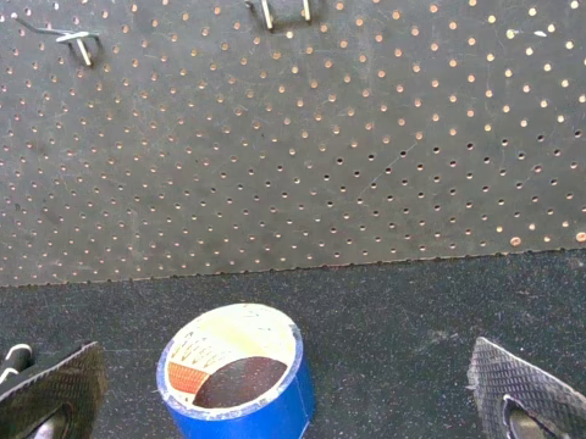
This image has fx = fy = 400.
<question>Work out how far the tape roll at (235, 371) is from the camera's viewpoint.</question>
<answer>28.9 centimeters.</answer>
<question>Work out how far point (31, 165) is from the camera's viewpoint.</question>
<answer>37.7 centimeters.</answer>
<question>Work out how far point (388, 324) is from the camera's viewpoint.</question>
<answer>30.5 centimeters.</answer>
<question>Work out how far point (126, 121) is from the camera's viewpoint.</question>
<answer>34.3 centimeters.</answer>
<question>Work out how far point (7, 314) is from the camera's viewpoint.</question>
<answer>40.6 centimeters.</answer>
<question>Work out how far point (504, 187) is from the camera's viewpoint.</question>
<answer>32.5 centimeters.</answer>
